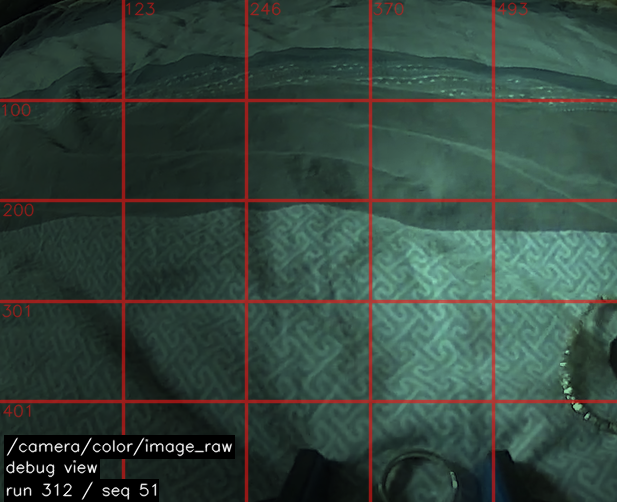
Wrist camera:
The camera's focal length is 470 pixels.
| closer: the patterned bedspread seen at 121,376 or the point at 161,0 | The patterned bedspread seen at 121,376. |
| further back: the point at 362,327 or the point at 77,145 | The point at 77,145. |
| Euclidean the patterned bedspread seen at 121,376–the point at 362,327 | 71 millimetres. |
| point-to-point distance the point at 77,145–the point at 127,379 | 194 millimetres. |
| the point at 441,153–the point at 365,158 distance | 34 millimetres. |
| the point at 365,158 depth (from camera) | 202 millimetres. |
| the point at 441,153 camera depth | 203 millimetres. |
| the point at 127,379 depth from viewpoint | 122 millimetres. |
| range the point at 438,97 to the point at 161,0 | 715 millimetres. |
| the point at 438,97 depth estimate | 270 millimetres. |
